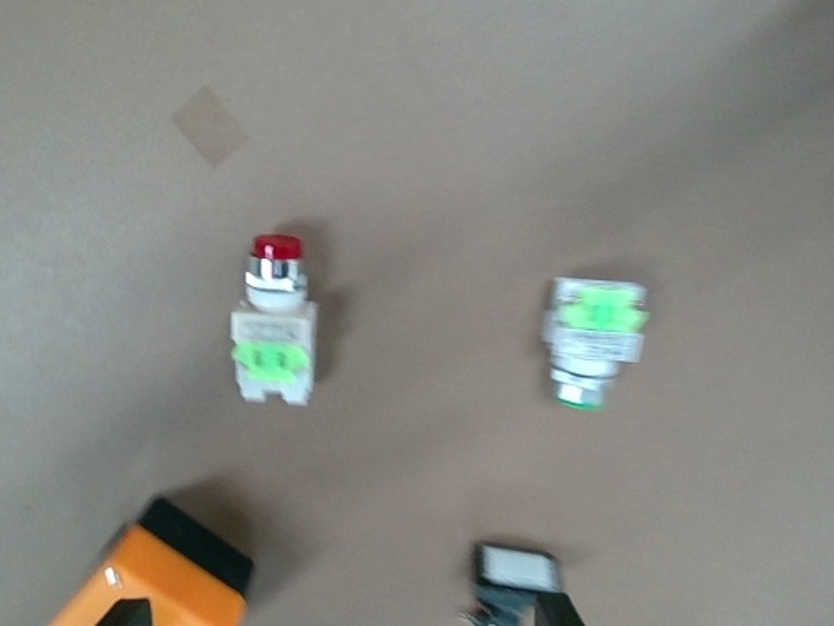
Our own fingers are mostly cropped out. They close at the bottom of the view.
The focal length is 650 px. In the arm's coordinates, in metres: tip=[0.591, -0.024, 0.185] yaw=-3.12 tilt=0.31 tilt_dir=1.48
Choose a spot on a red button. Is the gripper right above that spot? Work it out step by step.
Red button: at (271, 246)
Going straight down, the gripper lands at: (380, 343)
Error right in the picture: about -0.049 m
Error up in the picture: about 0.057 m
Picture right, in the arm's axes = (cos(yaw), sin(yaw)) = (cos(-3.12), sin(-3.12)) = (-1.000, -0.022)
Picture up, in the arm's axes = (-sin(yaw), cos(yaw)) = (0.022, -1.000)
Move = error right * picture right + error up * picture up = -0.049 * (-1.000, -0.022) + 0.057 * (0.022, -1.000) = (0.050, -0.056) m
New position = tip + move = (0.591, -0.024) + (0.050, -0.056) = (0.641, -0.080) m
Length of the move = sqrt(0.050^2 + (-0.056)^2) = 0.075 m
Lined up (within 0.02 m)? 0.075 >= 0.02, so no
